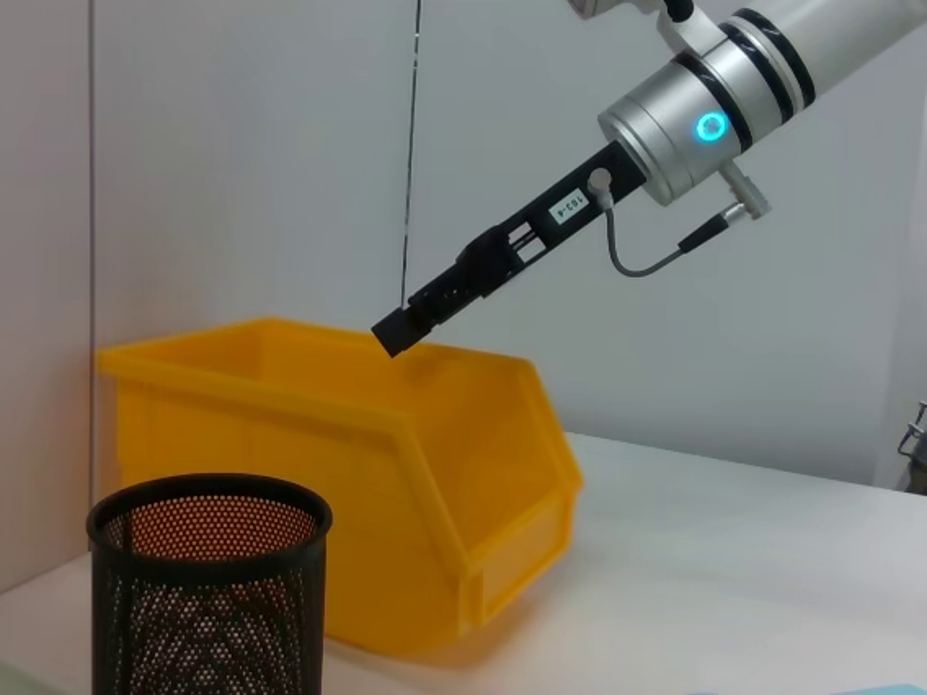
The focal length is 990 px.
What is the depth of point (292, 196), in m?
0.709
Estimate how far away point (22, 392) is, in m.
0.499
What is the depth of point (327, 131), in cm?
74.3
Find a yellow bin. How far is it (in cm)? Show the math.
Position in the image: (439, 442)
Edges: (119, 452), (570, 525)
Size in the image = √((570 - 119)² + (525 - 452)²) = 457 px
Physical size ≈ 23.5 cm
Depth = focal length · physical size / size in the image = 990 · 23.5 / 457 = 50.9 cm
